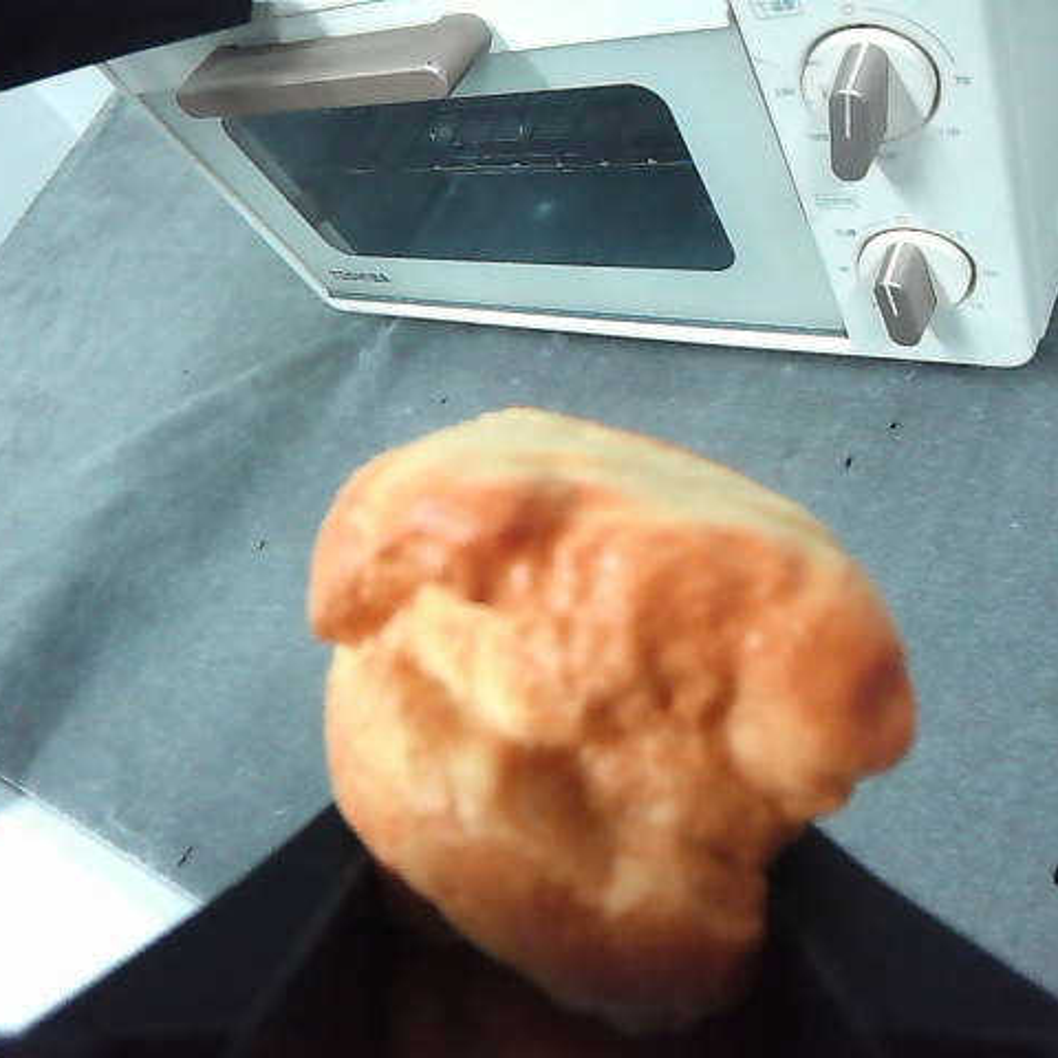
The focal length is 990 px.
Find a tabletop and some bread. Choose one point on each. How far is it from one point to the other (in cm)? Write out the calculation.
Tabletop: at (157, 466), depth ~ 59.9 cm
Bread: at (598, 695), depth ~ 7.6 cm
Difference across the image ~ 24.5 cm
Depth difference = 59.9 - 7.6 = 52.3 cm
Total distance = sqrt(difference across the image**2 + depth difference**2) = sqrt(24.5**2 + 52.3**2) = 57.8 cm
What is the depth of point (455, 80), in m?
0.303
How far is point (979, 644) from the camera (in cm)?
33.6
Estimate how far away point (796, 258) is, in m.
0.349
